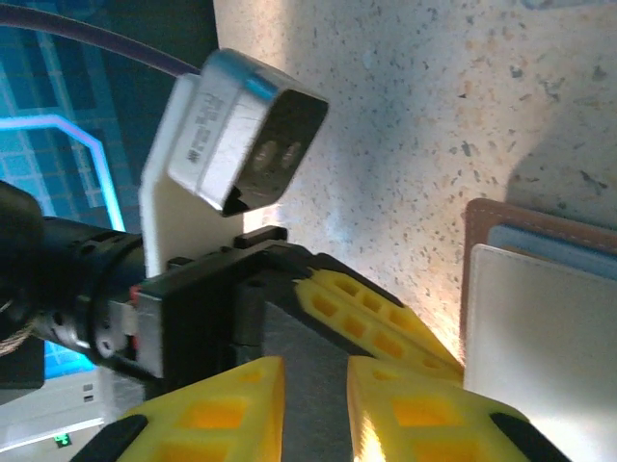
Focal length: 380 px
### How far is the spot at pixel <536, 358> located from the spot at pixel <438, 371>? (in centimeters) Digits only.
2.8

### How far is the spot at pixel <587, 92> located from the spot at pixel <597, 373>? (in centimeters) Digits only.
6.2

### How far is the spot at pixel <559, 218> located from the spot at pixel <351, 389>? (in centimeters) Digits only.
6.5

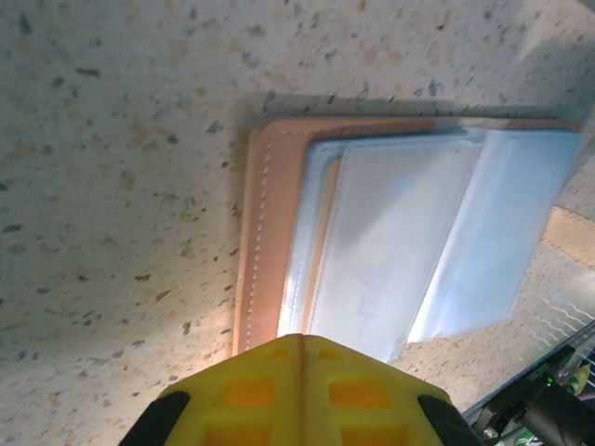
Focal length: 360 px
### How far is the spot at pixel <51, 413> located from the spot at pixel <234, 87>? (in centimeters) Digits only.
8.8

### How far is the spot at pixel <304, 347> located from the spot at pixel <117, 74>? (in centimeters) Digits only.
6.6

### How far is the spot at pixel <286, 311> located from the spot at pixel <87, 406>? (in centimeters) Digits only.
5.7

